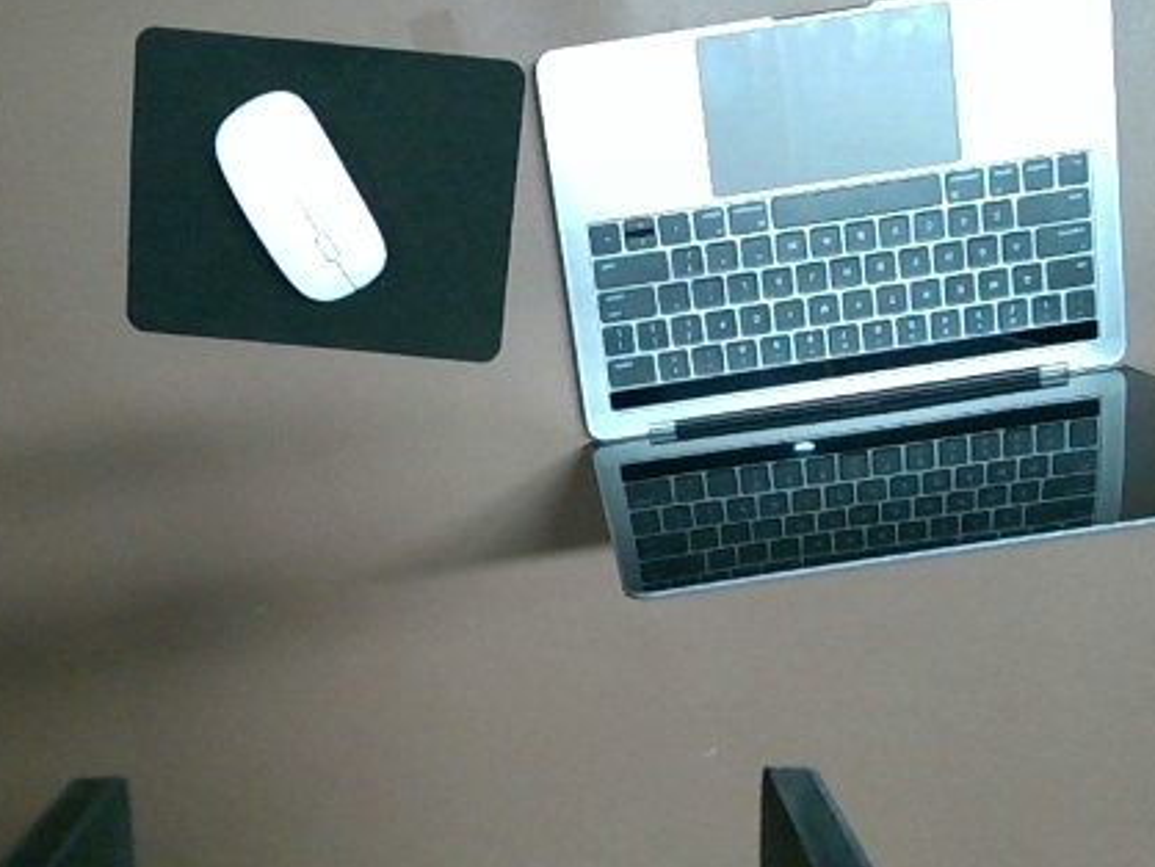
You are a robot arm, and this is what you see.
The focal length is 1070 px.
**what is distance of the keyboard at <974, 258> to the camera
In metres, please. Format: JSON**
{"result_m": 0.578}

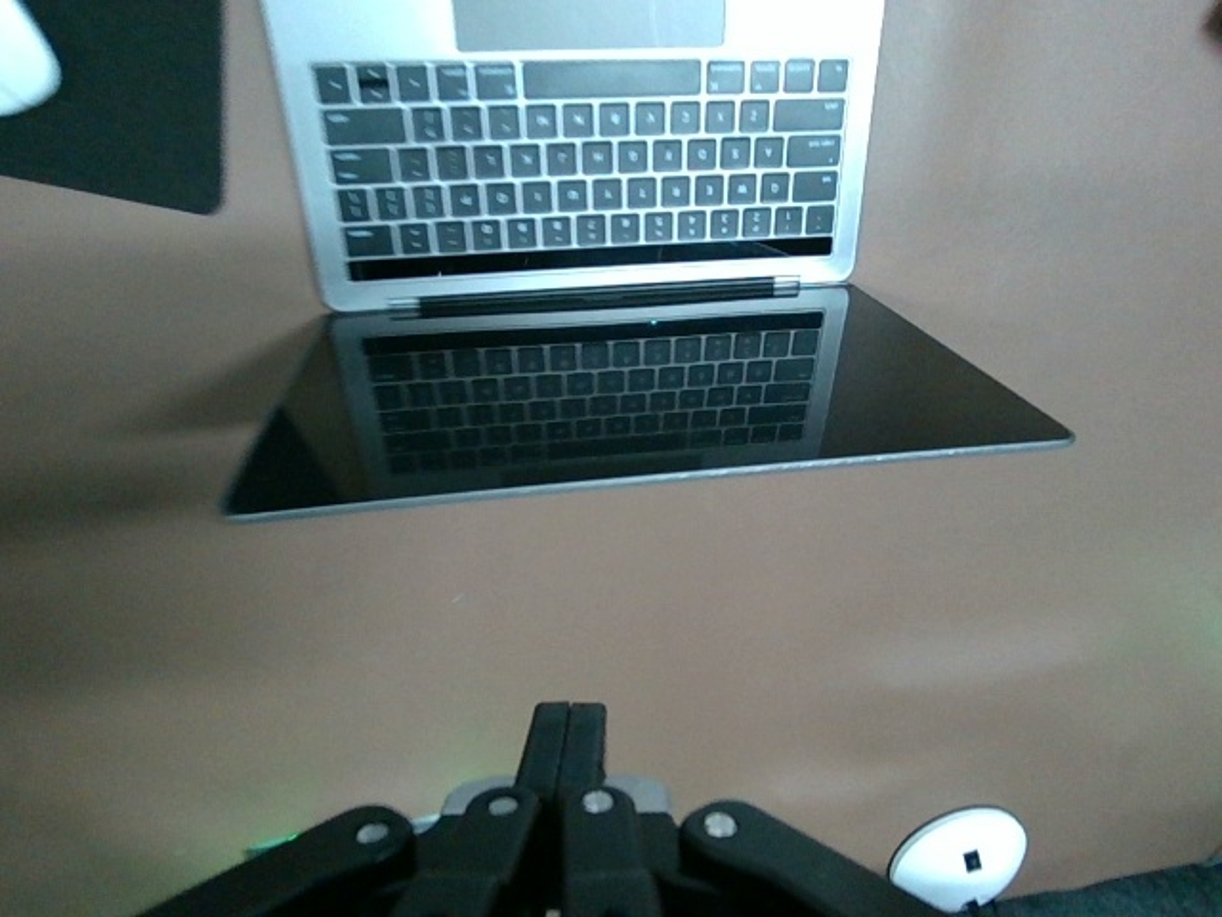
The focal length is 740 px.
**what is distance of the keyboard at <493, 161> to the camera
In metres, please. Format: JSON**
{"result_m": 0.379}

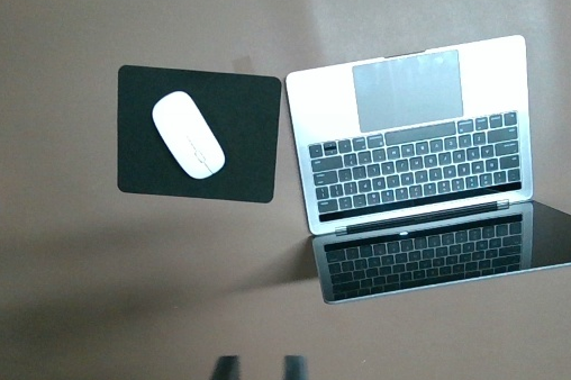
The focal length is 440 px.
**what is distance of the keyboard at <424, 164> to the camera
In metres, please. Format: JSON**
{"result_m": 0.567}

